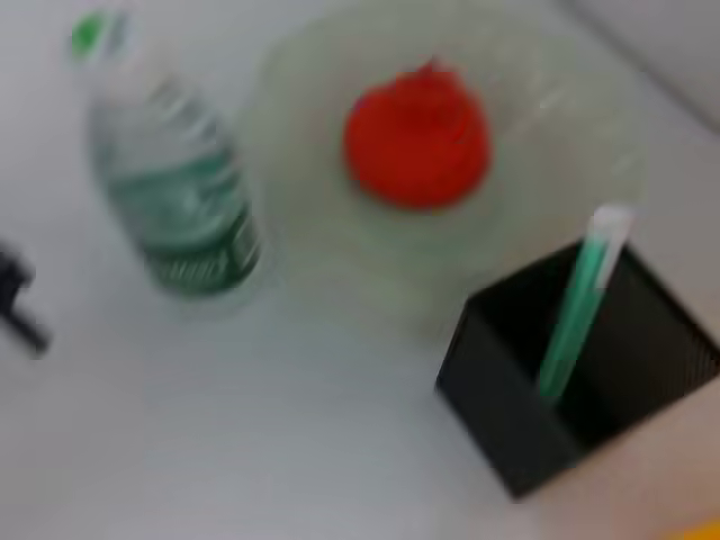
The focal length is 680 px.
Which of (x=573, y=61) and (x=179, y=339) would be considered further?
(x=573, y=61)

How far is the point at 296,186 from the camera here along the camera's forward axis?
0.421 meters

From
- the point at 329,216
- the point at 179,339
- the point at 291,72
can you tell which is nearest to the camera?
the point at 179,339

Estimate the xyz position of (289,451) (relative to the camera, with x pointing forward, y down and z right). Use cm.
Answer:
(33.9, 8.9, -3.9)

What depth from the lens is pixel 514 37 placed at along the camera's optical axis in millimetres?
505

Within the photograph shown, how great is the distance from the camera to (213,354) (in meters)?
0.363

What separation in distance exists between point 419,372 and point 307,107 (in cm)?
19.8

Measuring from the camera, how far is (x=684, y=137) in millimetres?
453

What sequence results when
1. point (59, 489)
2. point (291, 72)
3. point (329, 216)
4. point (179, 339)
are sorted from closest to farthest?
1. point (59, 489)
2. point (179, 339)
3. point (329, 216)
4. point (291, 72)

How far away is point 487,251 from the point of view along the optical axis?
40.5 cm

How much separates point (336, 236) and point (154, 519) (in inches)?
7.09

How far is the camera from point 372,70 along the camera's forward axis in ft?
1.548

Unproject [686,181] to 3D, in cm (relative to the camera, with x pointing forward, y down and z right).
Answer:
(43.8, -5.7, 20.3)

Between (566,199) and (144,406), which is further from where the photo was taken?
(566,199)

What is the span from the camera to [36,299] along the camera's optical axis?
0.376 m

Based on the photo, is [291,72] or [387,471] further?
[291,72]

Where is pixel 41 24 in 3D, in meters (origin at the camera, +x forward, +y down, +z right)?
(0.492, -0.177, -0.233)

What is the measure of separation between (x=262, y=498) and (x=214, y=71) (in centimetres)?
29.4

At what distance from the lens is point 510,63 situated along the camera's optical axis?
0.489 metres

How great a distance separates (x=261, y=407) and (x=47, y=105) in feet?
0.847

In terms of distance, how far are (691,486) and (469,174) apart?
0.673 feet

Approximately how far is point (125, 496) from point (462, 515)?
160 mm

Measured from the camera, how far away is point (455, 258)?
1.319ft
